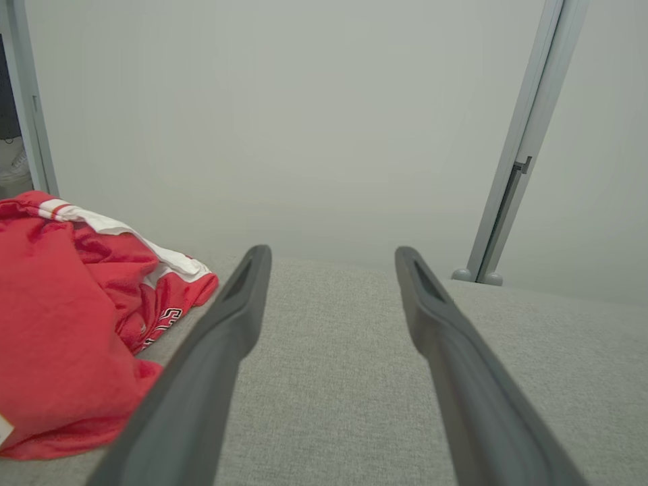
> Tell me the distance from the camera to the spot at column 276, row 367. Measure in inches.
In this image, the depth of the spot at column 276, row 367 is roughly 11.0 inches.
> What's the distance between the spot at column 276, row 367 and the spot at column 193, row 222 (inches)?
As the crow flies, the spot at column 276, row 367 to the spot at column 193, row 222 is 23.2 inches.
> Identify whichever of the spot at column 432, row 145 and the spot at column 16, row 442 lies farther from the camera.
Between the spot at column 432, row 145 and the spot at column 16, row 442, the greater distance from the camera belongs to the spot at column 432, row 145.
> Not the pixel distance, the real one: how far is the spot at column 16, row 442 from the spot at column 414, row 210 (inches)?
The spot at column 16, row 442 and the spot at column 414, row 210 are 25.4 inches apart.
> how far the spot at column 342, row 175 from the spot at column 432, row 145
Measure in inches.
The estimated distance from the spot at column 432, row 145 to the spot at column 342, row 175 is 7.4 inches.
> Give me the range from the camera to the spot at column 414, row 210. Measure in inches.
The range from the camera to the spot at column 414, row 210 is 27.2 inches.
